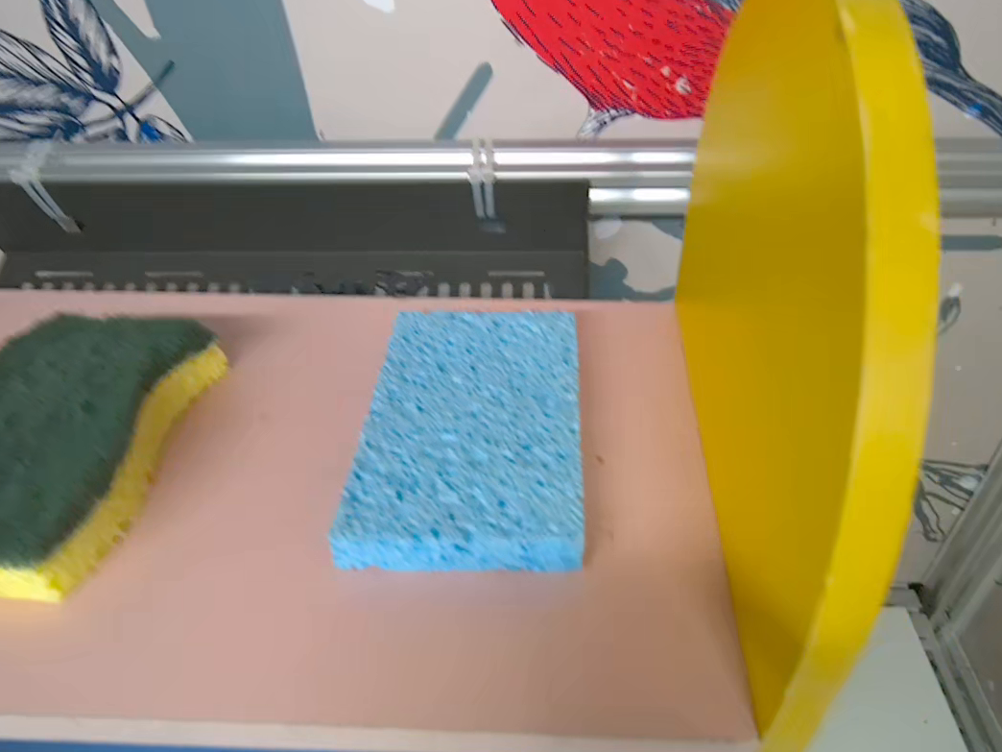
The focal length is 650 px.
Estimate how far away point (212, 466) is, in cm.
22.7
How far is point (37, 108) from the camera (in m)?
0.429
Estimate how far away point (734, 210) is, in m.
0.197
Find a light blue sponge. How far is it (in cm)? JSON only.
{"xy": [465, 487], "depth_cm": 19.9}
